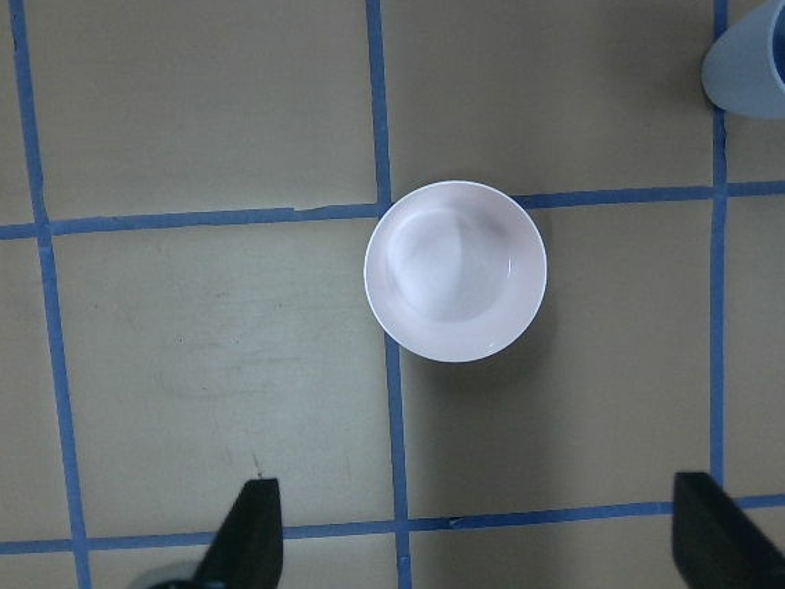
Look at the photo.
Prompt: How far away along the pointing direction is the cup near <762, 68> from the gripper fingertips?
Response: Roughly 215 millimetres.

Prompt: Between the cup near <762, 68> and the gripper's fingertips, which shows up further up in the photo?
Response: The cup near <762, 68>.

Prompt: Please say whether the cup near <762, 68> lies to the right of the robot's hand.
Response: yes

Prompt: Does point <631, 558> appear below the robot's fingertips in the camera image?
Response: Yes.

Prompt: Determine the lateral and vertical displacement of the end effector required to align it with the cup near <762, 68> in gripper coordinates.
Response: 178 millimetres to the right / 143 millimetres up.

